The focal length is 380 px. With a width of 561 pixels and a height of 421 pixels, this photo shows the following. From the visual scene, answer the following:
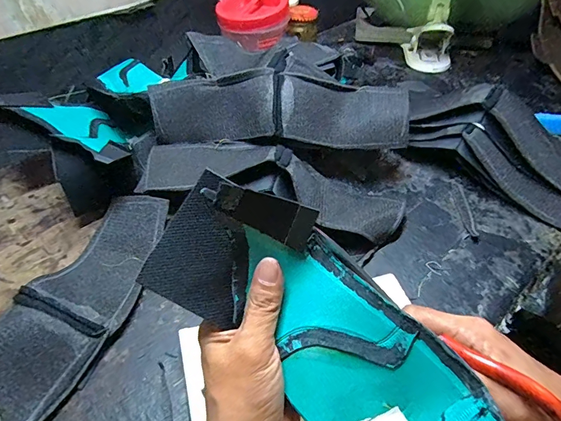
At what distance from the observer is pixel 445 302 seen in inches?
15.69

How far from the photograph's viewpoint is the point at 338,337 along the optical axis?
0.231m

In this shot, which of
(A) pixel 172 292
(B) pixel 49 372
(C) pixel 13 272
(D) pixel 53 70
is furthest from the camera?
(D) pixel 53 70

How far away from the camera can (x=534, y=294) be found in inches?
39.93

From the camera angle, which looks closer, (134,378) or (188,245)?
(188,245)

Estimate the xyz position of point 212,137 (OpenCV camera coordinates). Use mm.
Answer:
(-90, -96, 503)

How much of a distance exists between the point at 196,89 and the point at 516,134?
15.92 inches

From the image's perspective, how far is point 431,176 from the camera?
1.753 feet

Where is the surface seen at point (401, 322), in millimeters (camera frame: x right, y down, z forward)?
(70, 65, 221)

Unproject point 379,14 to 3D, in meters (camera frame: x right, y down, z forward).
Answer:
(0.224, -0.446, 0.869)

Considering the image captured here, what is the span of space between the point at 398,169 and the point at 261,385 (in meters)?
0.413

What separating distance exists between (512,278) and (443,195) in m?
0.137

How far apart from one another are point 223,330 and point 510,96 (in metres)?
0.462

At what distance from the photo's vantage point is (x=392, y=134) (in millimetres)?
469

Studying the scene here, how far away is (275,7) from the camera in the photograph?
2.125 feet

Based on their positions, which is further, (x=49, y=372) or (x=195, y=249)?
(x=49, y=372)

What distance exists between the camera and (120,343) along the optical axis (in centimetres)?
37.6

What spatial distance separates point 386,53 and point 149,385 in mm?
742

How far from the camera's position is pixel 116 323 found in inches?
14.72

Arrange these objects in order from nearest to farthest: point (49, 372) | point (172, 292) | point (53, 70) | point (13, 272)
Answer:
point (172, 292), point (49, 372), point (13, 272), point (53, 70)

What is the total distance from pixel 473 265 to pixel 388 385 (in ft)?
0.842

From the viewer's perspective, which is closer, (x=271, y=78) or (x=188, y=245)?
(x=188, y=245)

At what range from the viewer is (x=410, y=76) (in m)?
0.733
